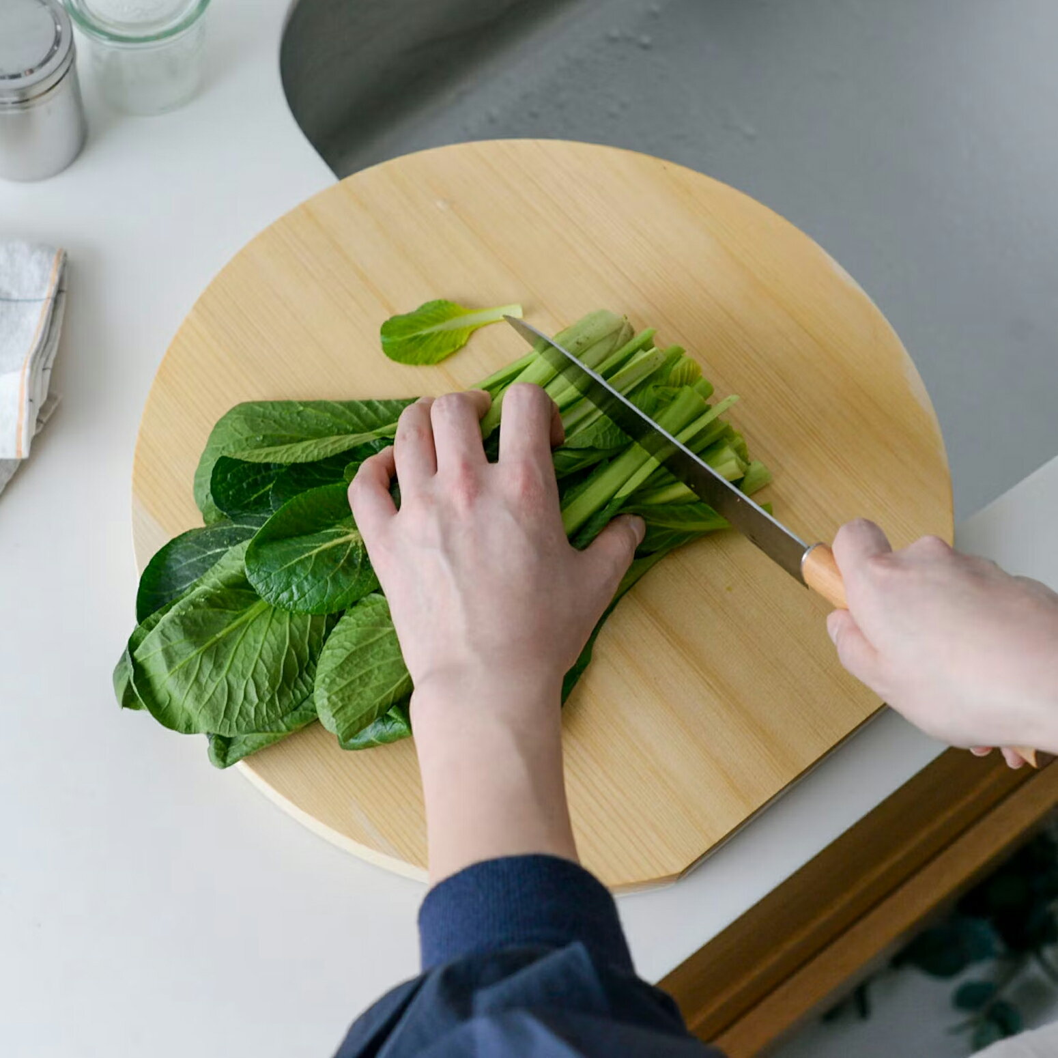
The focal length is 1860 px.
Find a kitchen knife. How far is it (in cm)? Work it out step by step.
Position in the image: (702, 477)
Endpoints: (508, 317), (1037, 761)
Span in pixels = sqrt((1037 - 508)**2 + (761 - 317)**2) = 691 px
Actual span ~ 31.4 cm
Distance = focal length * actual span / span in pixels = 1860 * 31.4 / 691 = 84.5 cm
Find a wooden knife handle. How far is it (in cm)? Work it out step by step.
Position in the image: (835, 594)
Endpoints: (805, 557), (1038, 766)
Span in pixels = sqrt((1038 - 805)**2 + (766 - 557)**2) = 313 px
Actual span ~ 13.2 cm
Distance = focal length * actual span / span in pixels = 1860 * 13.2 / 313 = 78.4 cm
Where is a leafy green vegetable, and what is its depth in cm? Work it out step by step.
Position in the image: (310, 567)
Endpoints: (115, 678), (696, 371)
Span in pixels = sqrt((696 - 115)**2 + (678 - 371)**2) = 657 px
Actual span ~ 30.6 cm
Distance = focal length * actual span / span in pixels = 1860 * 30.6 / 657 = 86.6 cm
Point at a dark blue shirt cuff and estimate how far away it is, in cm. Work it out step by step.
Position in the image: (521, 911)
Endpoints: (419, 911), (616, 911)
Span in pixels = 616 - 419 = 197 px
Actual span ~ 7.0 cm
Distance = focal length * actual span / span in pixels = 1860 * 7.0 / 197 = 66.1 cm
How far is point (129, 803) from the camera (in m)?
0.879
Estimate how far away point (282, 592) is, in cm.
84.4
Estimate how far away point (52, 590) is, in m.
0.916
